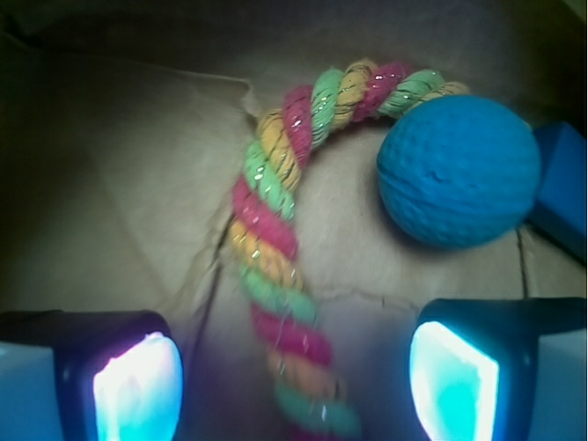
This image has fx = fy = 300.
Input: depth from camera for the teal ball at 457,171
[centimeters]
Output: 6.6 centimeters from the camera.
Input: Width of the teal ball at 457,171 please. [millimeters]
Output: 39 millimeters
